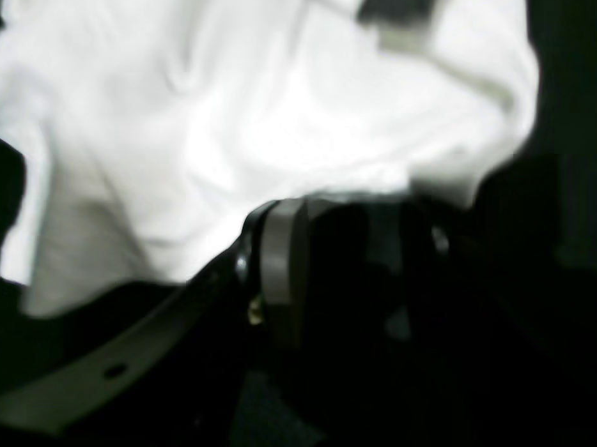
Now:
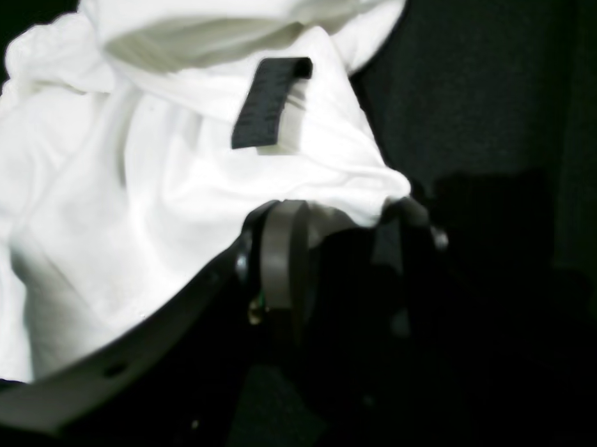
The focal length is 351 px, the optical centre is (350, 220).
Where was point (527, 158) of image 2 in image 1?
out of view
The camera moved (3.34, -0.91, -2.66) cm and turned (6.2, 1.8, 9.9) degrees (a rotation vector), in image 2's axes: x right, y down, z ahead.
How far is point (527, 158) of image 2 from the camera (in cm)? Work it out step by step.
Match in image 1: out of view, so can't triangulate
Depth by eye ≈ 13.1 cm
